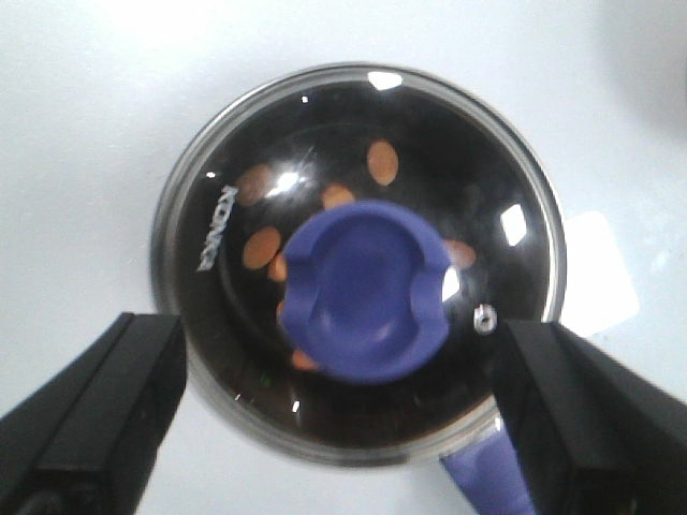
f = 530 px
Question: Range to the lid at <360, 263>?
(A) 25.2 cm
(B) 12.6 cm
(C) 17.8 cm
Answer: C

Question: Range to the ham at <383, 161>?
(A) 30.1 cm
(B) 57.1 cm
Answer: A

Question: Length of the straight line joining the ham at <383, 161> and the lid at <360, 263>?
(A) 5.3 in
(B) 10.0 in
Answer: A

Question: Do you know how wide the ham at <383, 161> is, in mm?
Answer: 18 mm.

